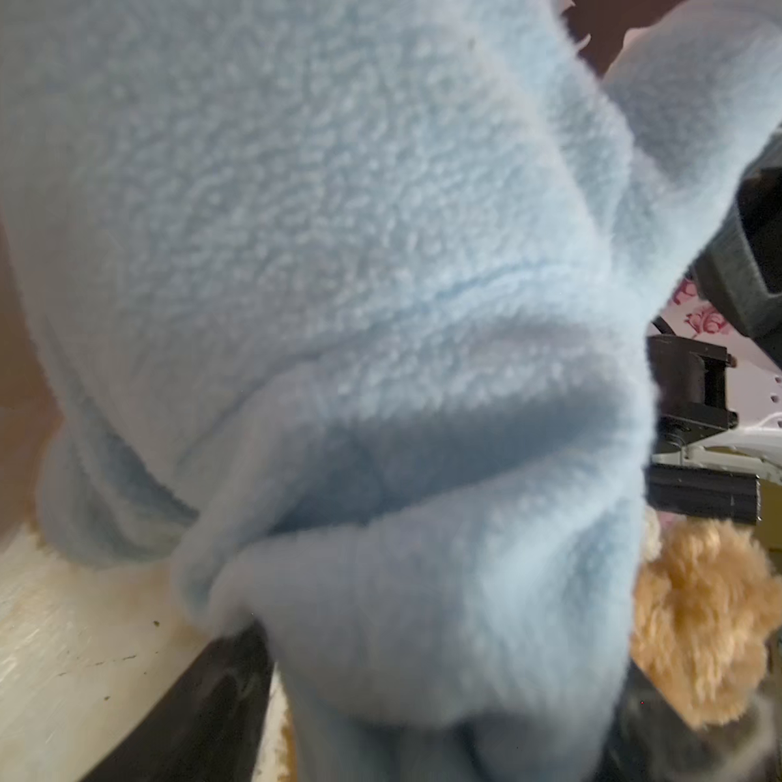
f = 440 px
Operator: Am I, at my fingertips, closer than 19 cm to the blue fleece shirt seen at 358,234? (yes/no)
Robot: Yes.
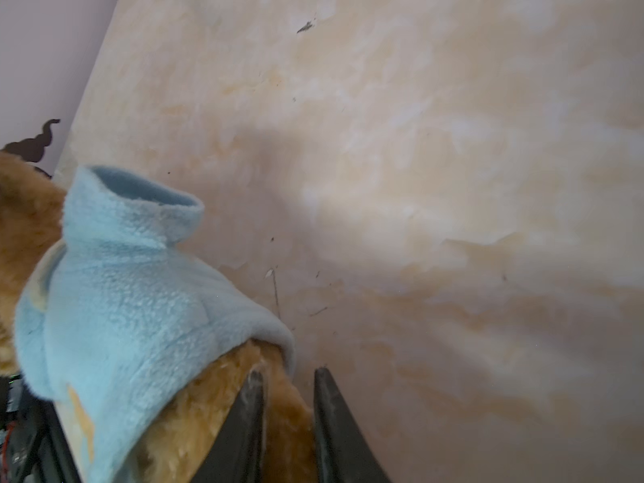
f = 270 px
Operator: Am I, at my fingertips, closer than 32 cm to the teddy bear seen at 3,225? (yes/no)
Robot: Yes.
